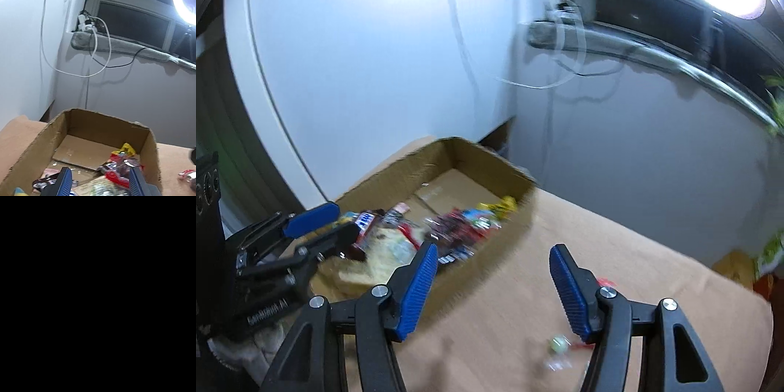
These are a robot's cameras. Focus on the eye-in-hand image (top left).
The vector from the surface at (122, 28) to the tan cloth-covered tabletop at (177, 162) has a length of 128 cm.
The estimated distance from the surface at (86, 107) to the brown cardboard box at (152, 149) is 55 cm.
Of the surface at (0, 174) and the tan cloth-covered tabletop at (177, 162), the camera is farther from the tan cloth-covered tabletop at (177, 162).
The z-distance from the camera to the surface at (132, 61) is 68 cm.
